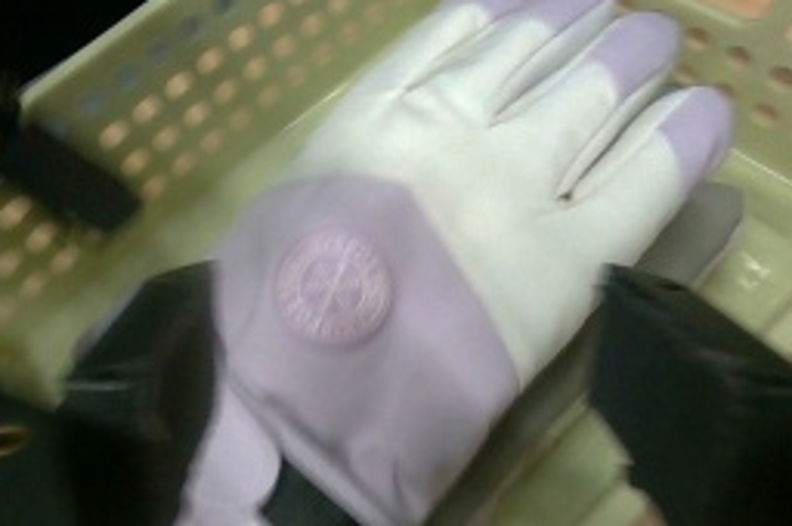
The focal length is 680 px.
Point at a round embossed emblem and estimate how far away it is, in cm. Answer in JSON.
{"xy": [332, 276], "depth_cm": 16.2}
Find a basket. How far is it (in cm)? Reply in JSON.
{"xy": [187, 100], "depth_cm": 25.6}
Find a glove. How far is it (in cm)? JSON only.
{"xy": [409, 264], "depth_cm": 16.5}
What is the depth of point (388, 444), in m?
0.139
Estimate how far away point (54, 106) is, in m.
0.223
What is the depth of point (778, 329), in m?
0.132
